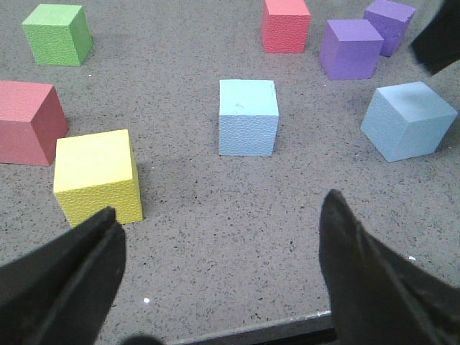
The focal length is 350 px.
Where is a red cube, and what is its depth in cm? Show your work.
Position in the image: (32, 118)
Opposite edges: (34, 83), (34, 164)
Span in the image = 164 - 83 = 81 px
Actual span ≈ 8.3 cm
Distance = focal length · actual span / span in the image = 350 · 8.3 / 81 = 35.9 cm
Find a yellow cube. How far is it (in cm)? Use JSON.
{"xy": [95, 165], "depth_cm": 29.1}
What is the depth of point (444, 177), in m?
0.38
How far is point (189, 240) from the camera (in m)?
0.32
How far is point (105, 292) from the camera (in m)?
0.09
